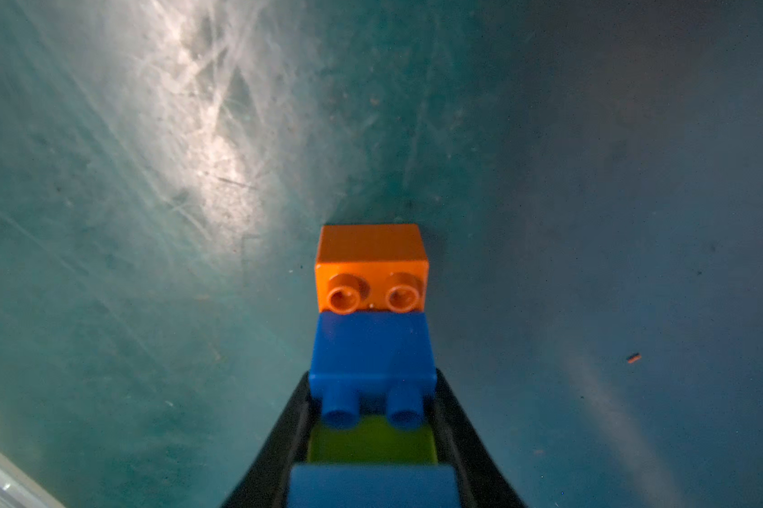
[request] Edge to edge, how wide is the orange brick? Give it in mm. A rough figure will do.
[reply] 32
